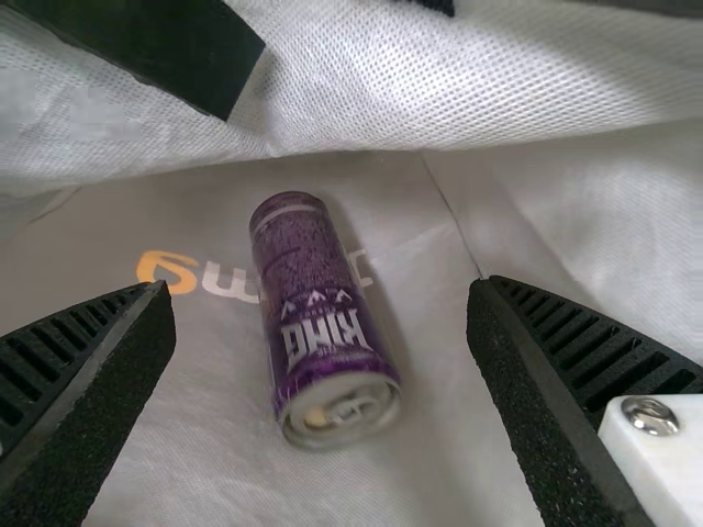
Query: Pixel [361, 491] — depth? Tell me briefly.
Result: Pixel [361, 491] appears at a camera distance of 176 millimetres.
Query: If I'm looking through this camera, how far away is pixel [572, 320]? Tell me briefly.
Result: Seen from the camera, pixel [572, 320] lies at a depth of 89 millimetres.
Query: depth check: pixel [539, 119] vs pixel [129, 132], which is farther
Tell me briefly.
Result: Of pixel [539, 119] and pixel [129, 132], the more distant from the viewpoint is pixel [129, 132].
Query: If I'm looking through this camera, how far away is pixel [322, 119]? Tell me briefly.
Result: Looking through the camera, pixel [322, 119] is about 117 millimetres away.
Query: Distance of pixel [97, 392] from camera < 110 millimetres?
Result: yep
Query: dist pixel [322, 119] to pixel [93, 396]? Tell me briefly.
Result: As the crow flies, pixel [322, 119] to pixel [93, 396] is 84 millimetres.
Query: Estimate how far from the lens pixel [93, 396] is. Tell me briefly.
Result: The distance from the camera to pixel [93, 396] is 75 millimetres.
